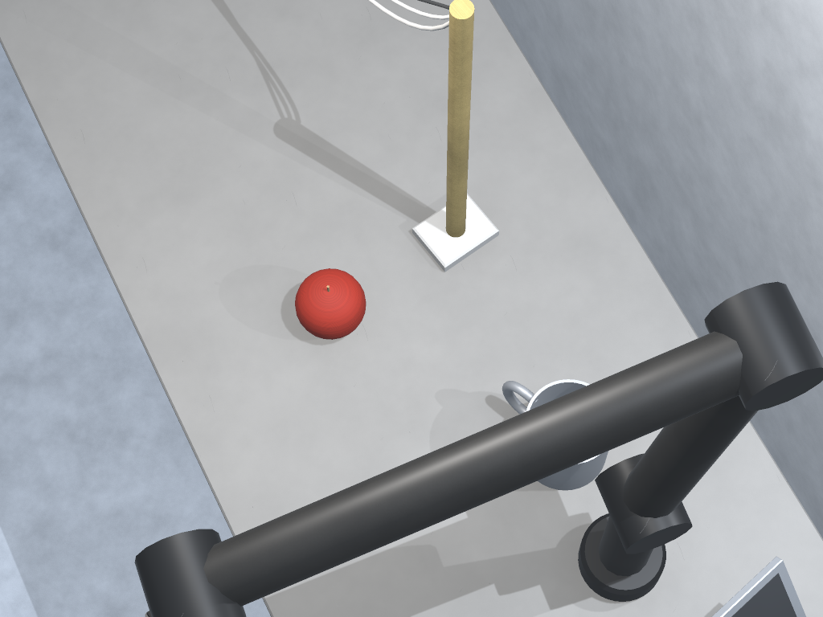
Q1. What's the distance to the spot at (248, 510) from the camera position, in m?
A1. 1.64

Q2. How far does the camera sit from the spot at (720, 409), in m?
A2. 1.20

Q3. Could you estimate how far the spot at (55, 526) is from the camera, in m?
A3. 2.38

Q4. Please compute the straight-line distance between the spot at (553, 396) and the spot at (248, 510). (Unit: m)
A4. 0.32

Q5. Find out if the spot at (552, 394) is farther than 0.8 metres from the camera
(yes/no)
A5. yes

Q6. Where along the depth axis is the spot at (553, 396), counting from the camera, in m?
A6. 1.63

